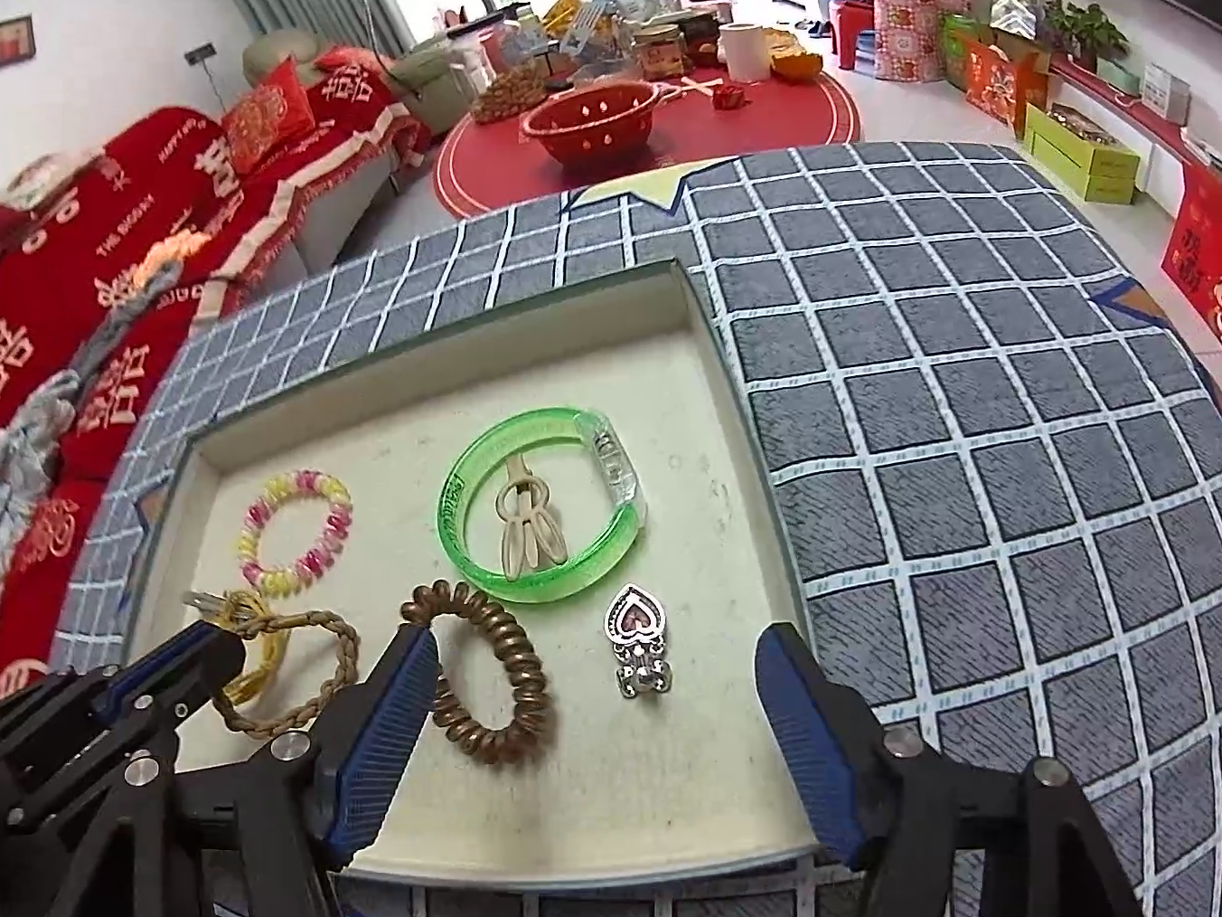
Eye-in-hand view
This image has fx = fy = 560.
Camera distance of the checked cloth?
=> approximately 16 cm
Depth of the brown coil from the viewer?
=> approximately 17 cm
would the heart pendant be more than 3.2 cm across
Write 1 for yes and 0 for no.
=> 0
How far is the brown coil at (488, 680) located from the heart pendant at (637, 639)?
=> approximately 5 cm
